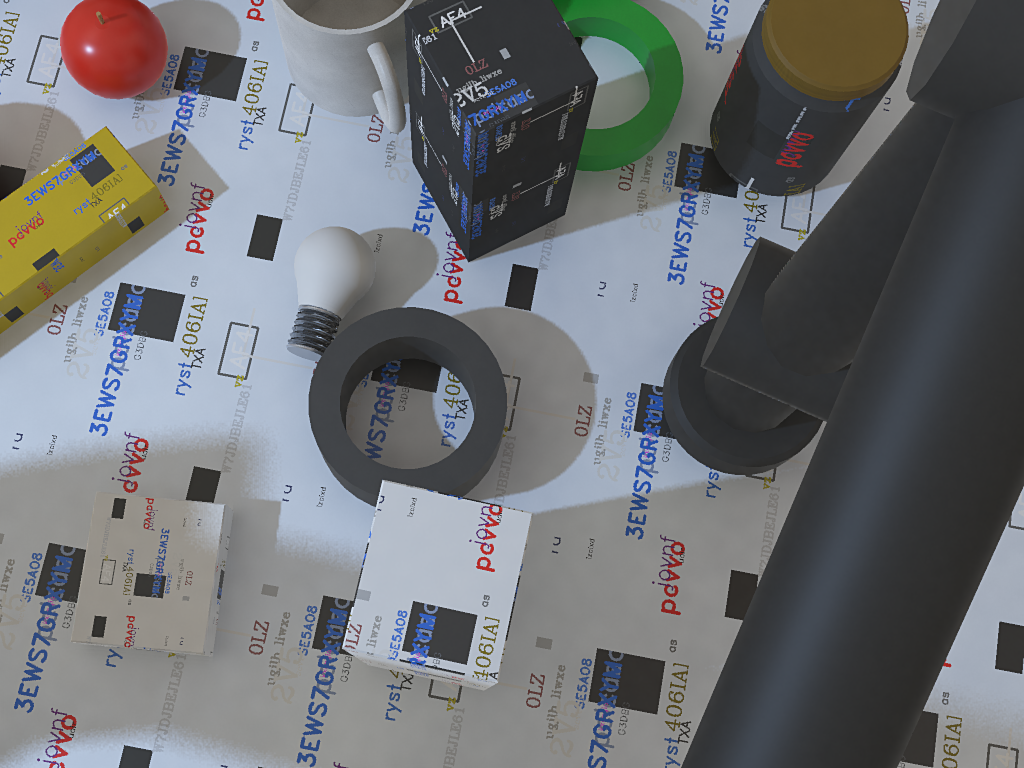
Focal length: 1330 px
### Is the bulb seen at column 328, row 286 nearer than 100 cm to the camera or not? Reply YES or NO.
YES

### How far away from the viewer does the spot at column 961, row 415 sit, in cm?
33.5 cm

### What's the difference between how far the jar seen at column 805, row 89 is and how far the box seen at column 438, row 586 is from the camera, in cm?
13.6 cm

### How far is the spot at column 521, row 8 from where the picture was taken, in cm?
65.0 cm

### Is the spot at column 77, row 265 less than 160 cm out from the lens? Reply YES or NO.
YES

